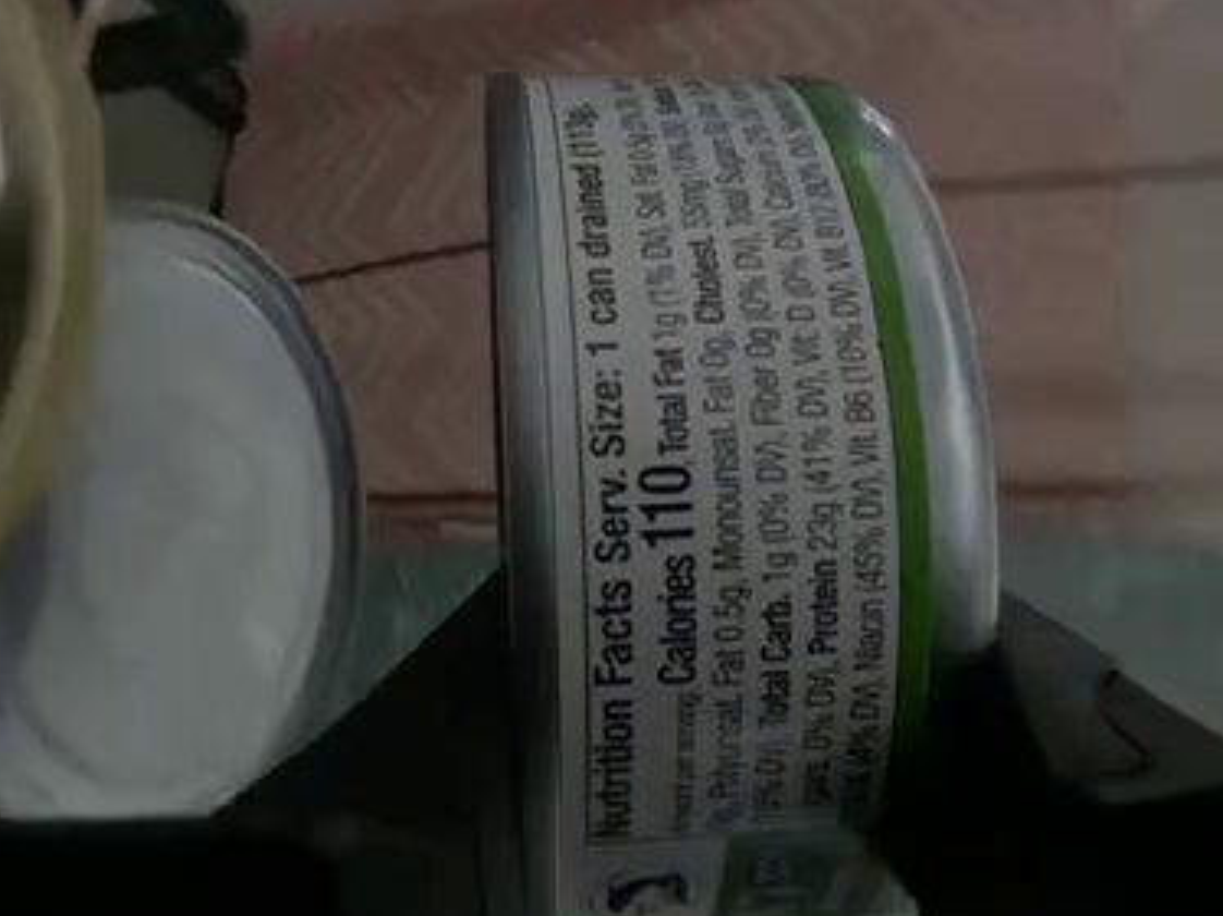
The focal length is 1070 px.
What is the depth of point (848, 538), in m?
0.08
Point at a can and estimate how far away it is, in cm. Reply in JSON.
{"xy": [727, 495], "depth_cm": 7.5}
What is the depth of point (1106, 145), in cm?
134.4
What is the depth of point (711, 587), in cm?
7.5
